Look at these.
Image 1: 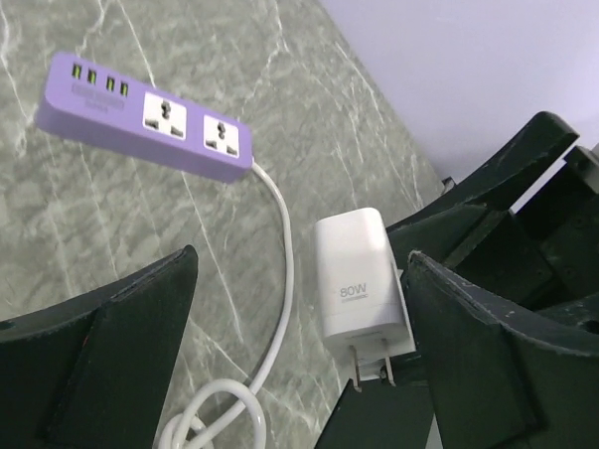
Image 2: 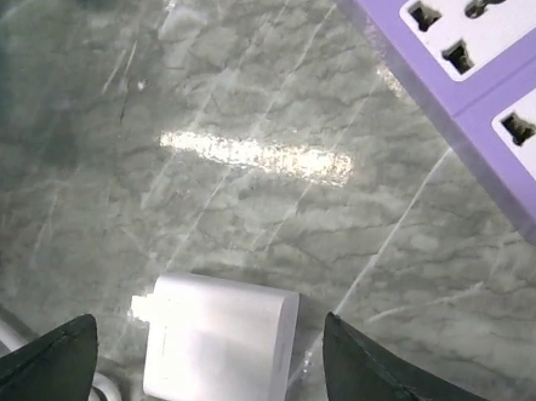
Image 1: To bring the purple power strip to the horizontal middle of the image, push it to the right.
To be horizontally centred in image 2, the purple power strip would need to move left.
